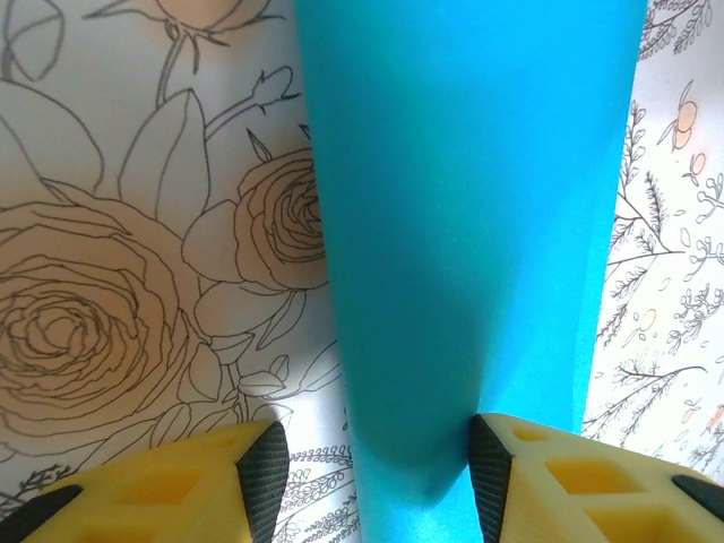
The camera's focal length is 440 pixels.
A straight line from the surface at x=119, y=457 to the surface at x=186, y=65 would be three inches long.
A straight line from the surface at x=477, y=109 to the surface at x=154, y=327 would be three inches long.
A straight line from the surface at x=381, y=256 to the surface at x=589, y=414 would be five inches long.
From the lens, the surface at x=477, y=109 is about three inches away.
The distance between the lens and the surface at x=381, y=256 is three inches.
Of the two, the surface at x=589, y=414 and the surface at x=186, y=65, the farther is the surface at x=589, y=414.
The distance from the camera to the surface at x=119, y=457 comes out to three inches.
